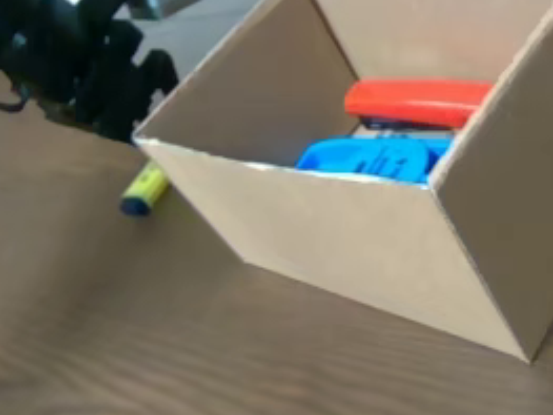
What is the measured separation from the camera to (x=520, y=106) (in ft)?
0.71

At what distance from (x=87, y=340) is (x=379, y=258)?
24.0 cm

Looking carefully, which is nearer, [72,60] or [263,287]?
[263,287]

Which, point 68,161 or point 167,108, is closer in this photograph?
point 167,108

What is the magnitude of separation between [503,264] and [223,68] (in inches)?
7.79

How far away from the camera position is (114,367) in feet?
1.31

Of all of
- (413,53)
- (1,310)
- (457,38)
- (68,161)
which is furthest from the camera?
(68,161)

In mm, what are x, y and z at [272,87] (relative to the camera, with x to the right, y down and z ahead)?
(-1, -66, 387)

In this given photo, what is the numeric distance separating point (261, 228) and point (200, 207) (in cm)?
4.6

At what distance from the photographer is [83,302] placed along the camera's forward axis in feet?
1.54

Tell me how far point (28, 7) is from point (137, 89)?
0.239ft

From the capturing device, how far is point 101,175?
0.60 m

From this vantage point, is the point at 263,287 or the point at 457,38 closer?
the point at 457,38

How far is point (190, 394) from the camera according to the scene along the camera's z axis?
34.7cm

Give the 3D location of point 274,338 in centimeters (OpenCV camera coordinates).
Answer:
(0.0, 6.5, 34.2)

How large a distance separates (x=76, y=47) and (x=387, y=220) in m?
0.28

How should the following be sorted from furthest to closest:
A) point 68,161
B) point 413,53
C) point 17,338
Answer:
point 68,161
point 17,338
point 413,53

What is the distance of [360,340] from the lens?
1.012 ft

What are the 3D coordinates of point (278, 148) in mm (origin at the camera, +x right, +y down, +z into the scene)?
(3, -33, 394)

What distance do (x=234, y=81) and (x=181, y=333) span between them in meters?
0.14

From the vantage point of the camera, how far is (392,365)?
0.943ft

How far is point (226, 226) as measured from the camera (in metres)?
0.36

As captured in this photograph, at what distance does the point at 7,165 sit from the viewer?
2.442 feet
